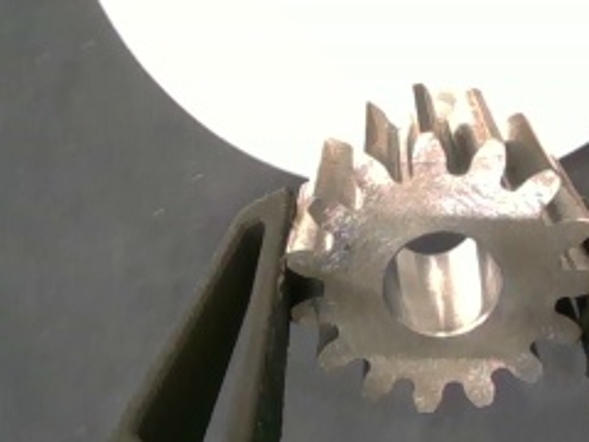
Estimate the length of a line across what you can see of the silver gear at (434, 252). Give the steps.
True size ~ 3.9 cm
Opposite edges: (311, 318), (569, 182)
Apparent size = sqrt((569 - 311)**2 + (318 - 182)**2) = 292 px
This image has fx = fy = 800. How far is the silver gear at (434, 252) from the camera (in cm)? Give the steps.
Depth = focal length * true size / apparent size = 800 * 3.9 / 292 = 10.7 cm
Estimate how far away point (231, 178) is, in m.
0.180
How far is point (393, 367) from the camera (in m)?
0.113
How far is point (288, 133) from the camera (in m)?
0.171
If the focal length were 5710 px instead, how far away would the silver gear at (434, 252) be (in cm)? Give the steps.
Depth = focal length * true size / apparent size = 5710 * 3.9 / 292 = 76.3 cm
